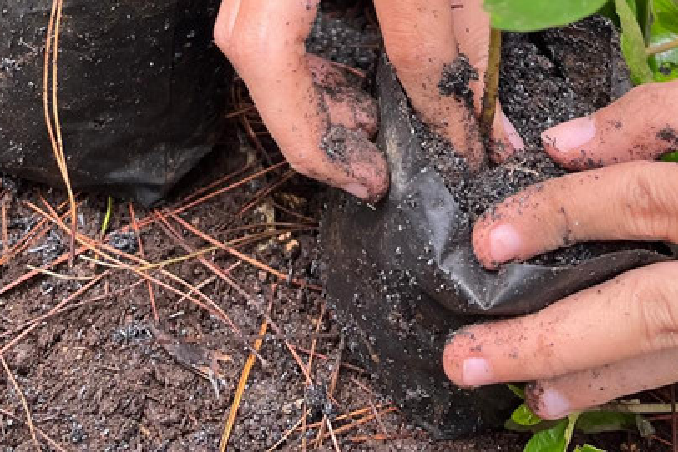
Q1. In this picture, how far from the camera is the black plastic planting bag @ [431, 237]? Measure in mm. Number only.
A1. 320

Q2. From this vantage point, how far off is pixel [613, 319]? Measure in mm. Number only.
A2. 301

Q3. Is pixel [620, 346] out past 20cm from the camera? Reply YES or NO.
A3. YES

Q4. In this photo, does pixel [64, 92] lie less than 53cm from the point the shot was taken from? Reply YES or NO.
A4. YES

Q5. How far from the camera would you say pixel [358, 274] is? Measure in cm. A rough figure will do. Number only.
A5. 35

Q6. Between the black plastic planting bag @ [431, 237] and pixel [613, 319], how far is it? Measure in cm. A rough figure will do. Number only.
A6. 4

